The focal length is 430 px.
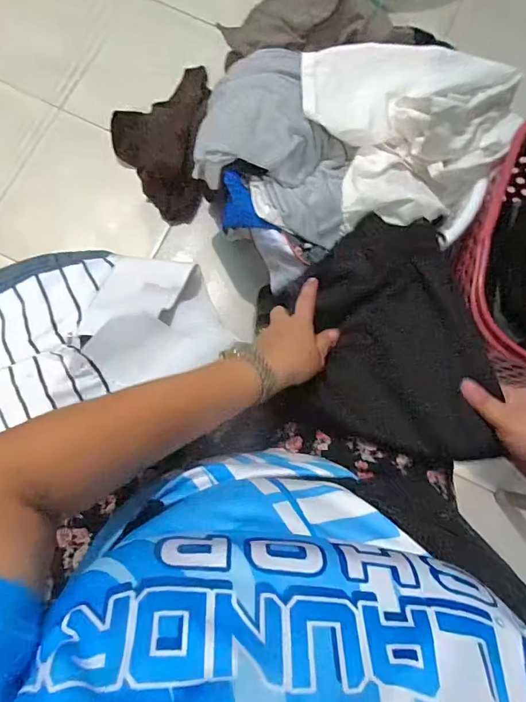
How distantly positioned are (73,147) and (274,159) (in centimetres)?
65.7

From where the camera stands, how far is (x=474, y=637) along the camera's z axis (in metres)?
0.21

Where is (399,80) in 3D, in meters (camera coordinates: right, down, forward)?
(0.221, -0.438, 0.701)

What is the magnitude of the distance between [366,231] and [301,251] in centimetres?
21.1

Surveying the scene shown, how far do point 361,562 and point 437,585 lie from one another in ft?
0.13

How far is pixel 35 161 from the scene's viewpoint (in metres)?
1.08

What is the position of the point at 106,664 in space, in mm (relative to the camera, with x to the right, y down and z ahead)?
(-66, 132, 183)

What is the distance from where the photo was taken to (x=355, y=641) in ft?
0.66

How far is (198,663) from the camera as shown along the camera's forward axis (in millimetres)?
185

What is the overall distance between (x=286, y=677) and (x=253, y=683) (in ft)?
0.05

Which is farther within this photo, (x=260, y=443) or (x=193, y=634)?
(x=260, y=443)

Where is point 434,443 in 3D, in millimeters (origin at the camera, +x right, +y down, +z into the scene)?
(179, 96, 453)

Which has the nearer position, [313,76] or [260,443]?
[260,443]

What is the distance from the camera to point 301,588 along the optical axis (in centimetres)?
22.2

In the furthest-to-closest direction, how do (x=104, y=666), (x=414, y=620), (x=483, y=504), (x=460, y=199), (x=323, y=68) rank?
(x=483, y=504) → (x=460, y=199) → (x=323, y=68) → (x=414, y=620) → (x=104, y=666)

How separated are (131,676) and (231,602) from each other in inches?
2.04

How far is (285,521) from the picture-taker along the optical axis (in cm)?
29.6

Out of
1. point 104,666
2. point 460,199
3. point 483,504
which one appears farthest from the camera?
point 483,504

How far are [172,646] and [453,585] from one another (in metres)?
0.15

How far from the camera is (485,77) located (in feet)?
2.26

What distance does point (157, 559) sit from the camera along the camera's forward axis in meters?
0.23

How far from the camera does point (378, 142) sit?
71.7 cm

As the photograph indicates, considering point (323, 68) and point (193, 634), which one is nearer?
point (193, 634)
